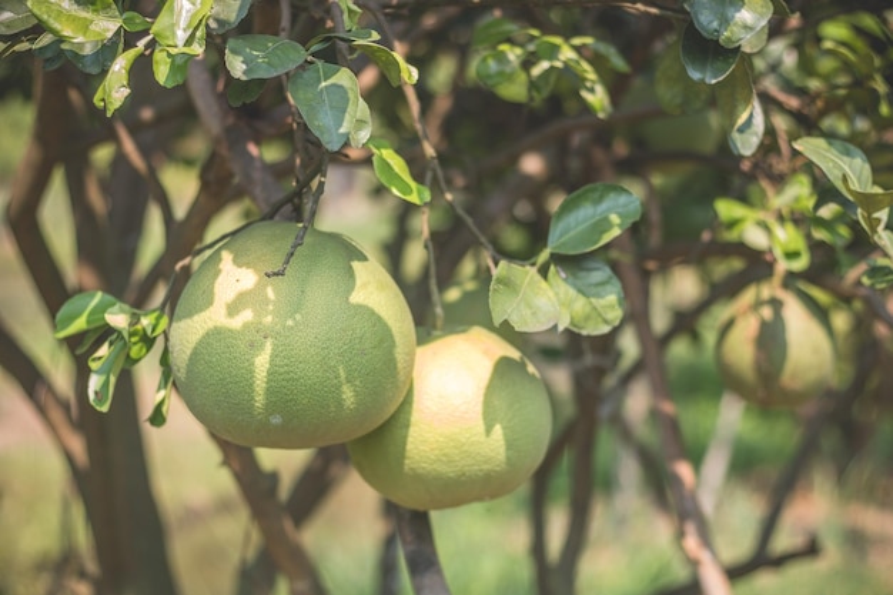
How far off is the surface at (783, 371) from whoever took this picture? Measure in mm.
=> Around 1409 mm
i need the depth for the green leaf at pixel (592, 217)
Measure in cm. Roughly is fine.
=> Around 110 cm
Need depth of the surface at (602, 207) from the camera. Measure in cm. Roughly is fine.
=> Around 110 cm
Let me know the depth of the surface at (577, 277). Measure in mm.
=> Around 1085 mm
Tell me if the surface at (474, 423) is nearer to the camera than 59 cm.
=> No
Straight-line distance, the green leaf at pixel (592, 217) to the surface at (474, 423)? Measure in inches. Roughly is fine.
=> Around 6 in
